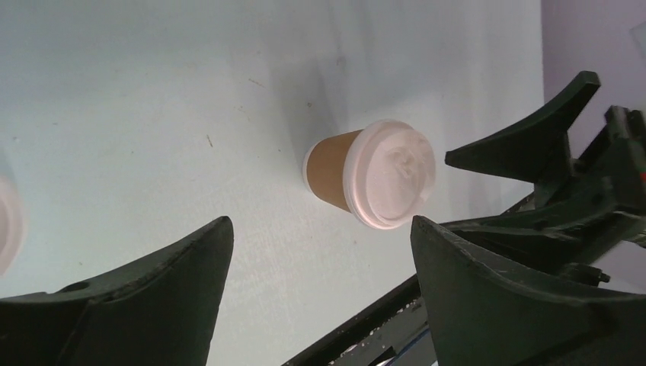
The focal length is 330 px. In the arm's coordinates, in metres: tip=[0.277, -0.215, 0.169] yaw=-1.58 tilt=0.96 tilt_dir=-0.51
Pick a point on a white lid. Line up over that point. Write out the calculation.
White lid: at (12, 216)
Going straight down, the gripper lands at: (216, 193)
Error right in the picture ≈ -0.124 m
Error up in the picture ≈ -0.002 m
Picture right, in the arm's axes = (cos(yaw), sin(yaw)) = (cos(-1.58), sin(-1.58)) = (-0.009, -1.000)
Picture up, in the arm's axes = (-sin(yaw), cos(yaw)) = (1.000, -0.009)
Move = error right · picture right + error up · picture up = -0.124 · (-0.009, -1.000) + (-0.002) · (1.000, -0.009) = (-0.001, 0.124) m
New position = tip + move = (0.277, -0.215) + (-0.001, 0.124) = (0.276, -0.091) m
Distance to move = √((-0.001)² + 0.124²) = 0.124 m
Already lined up (within 0.02 m)? 0.124 ≥ 0.02, so no
